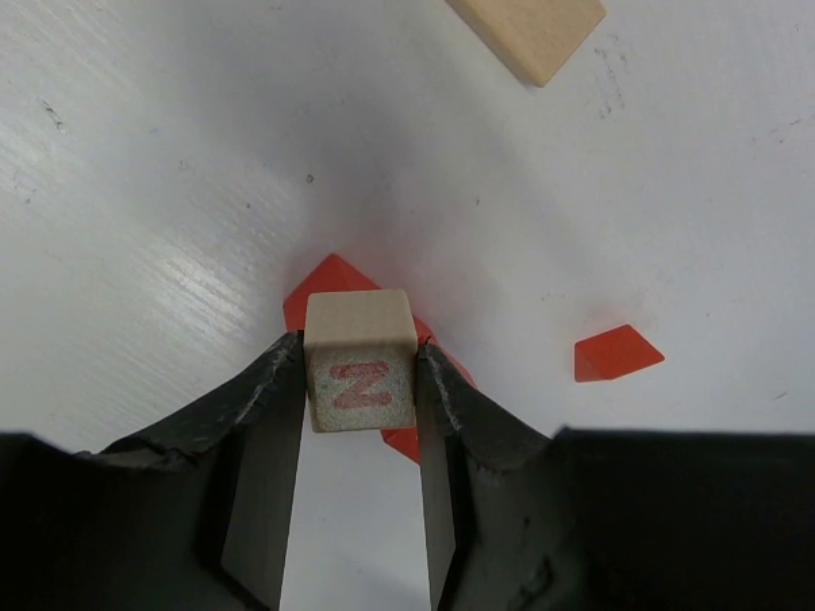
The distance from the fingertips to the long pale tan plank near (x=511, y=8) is 10.8 cm.
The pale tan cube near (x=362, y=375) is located 1.1 cm from the end effector's fingertips.
